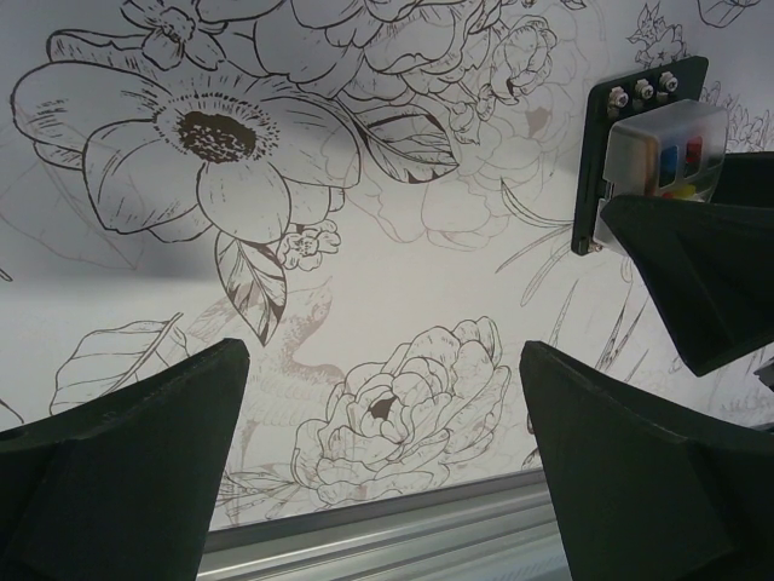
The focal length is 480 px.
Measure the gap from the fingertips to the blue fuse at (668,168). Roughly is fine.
16 centimeters
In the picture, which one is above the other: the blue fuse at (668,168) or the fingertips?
the blue fuse at (668,168)
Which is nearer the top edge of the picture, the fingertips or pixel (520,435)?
the fingertips
